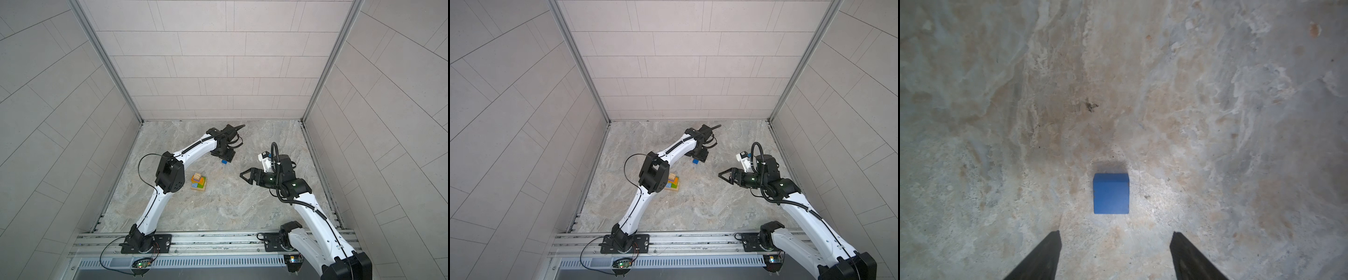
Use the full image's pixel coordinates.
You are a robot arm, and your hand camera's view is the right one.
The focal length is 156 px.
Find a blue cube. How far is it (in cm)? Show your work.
Pixel: (1111, 193)
Endpoints: (1093, 193), (1129, 193)
Span in pixels = 1129 − 1093 = 36 px
Physical span ≈ 3.0 cm
Distance from the camera = focal length × physical span / span in pixels = 156 × 3.0 / 36 = 13.0 cm
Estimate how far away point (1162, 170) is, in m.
0.141
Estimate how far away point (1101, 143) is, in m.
0.135
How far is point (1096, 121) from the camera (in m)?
0.132
